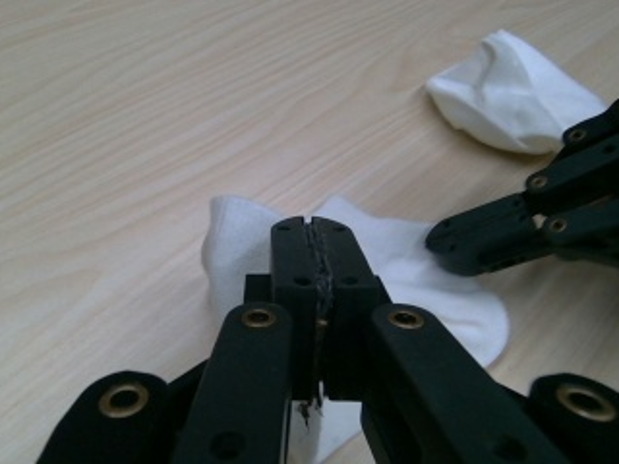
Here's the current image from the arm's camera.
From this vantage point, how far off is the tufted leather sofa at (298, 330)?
I can't tell, because I don't see any tufted leather sofa.
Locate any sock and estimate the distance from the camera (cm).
(443, 290), 19 cm
